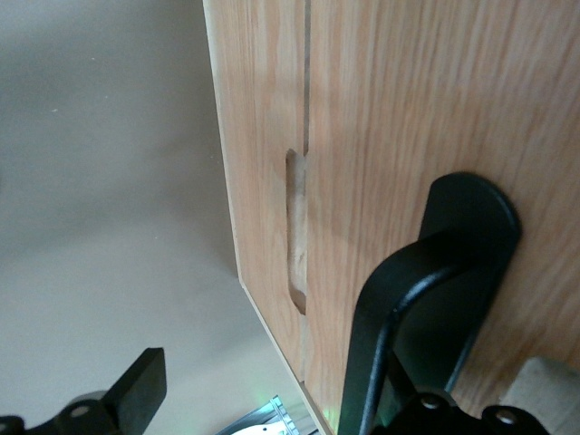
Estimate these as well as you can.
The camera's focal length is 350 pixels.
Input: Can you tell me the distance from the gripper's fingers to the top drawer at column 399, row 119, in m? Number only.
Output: 0.110
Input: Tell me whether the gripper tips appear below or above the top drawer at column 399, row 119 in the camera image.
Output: below
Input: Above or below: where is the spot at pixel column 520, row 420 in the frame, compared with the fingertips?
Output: below
